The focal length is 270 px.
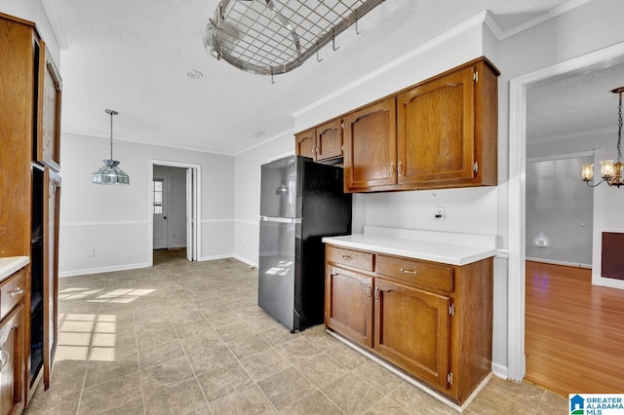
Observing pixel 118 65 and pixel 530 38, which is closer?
pixel 530 38

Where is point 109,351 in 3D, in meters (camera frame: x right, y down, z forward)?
(-1.67, 1.19, 2.23)

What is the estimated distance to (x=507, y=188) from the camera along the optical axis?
186cm

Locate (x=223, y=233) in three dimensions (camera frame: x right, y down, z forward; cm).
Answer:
(-200, 59, 613)

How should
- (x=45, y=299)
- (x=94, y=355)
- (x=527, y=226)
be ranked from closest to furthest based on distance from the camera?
(x=45, y=299) < (x=94, y=355) < (x=527, y=226)

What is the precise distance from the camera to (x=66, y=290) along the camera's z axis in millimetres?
3746

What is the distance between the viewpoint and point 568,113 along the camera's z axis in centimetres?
363

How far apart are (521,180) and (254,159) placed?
4499 millimetres

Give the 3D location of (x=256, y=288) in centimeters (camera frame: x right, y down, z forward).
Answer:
(-80, 118, 393)

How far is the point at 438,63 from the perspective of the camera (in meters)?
1.95

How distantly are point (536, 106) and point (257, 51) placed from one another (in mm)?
3543

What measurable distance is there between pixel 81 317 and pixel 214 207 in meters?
3.35

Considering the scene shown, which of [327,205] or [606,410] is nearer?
[606,410]

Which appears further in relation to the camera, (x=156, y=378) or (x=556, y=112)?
(x=556, y=112)

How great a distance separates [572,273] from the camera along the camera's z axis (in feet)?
16.2

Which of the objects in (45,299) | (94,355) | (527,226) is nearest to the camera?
(45,299)

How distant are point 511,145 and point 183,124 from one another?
159 inches

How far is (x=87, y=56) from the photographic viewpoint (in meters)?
2.24

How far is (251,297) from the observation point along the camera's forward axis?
3.55 metres

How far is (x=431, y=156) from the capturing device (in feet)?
6.37

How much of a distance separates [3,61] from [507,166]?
294cm

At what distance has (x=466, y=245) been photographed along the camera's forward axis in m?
2.05

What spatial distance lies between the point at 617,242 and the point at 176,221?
935 cm
